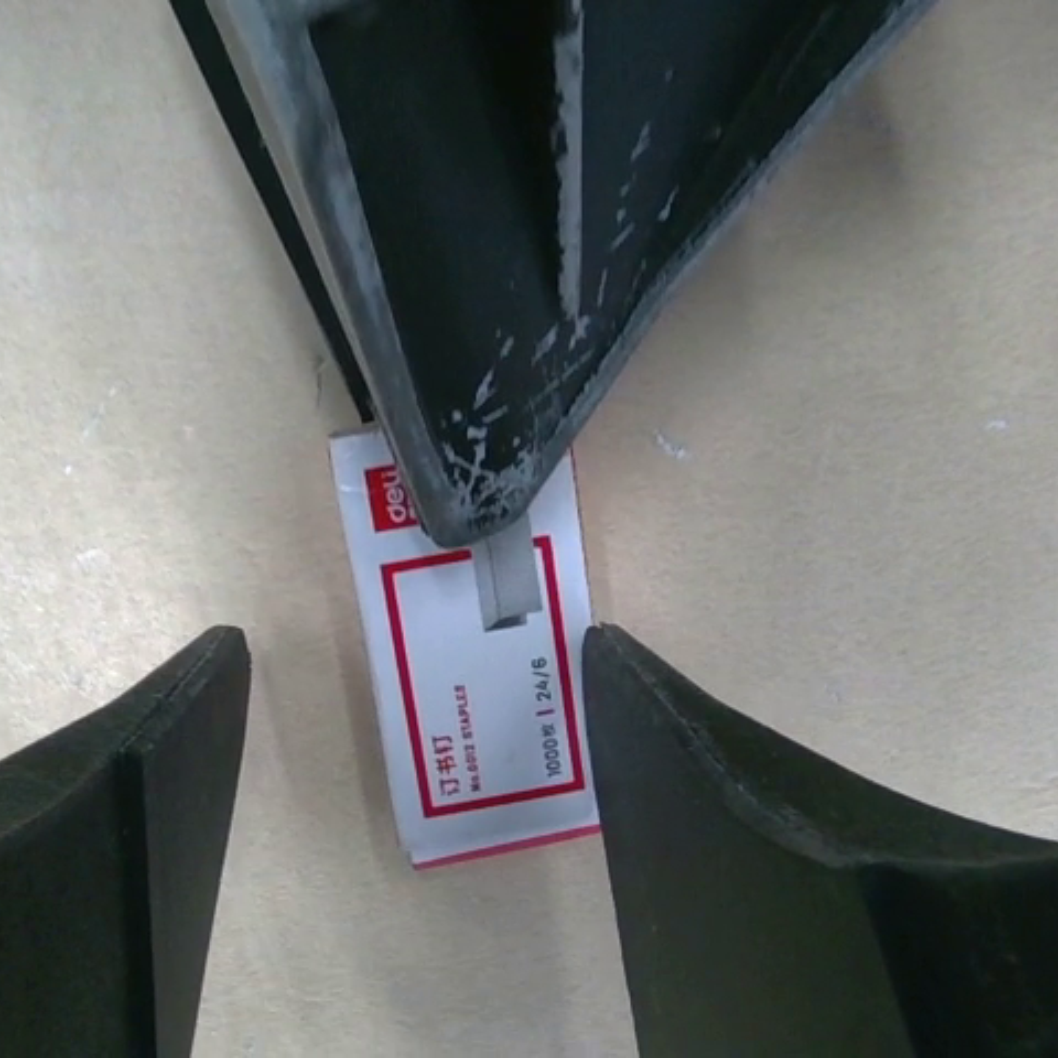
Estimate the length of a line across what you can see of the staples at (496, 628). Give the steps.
True size: about 3.8 cm
Opposite edges: (368, 652), (591, 612)
Size in pixels = sqrt((591 - 368)^2 + (652 - 612)^2) = 227 px
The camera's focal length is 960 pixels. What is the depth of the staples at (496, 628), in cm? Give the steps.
Distance = focal length * true size / size in pixels = 960 * 3.8 / 227 = 16.1 cm
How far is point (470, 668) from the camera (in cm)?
16.0
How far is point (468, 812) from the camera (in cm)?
16.5
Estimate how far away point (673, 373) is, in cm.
16.1
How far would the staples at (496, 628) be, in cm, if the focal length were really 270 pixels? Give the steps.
Distance = focal length * true size / size in pixels = 270 * 3.8 / 227 = 4.5 cm
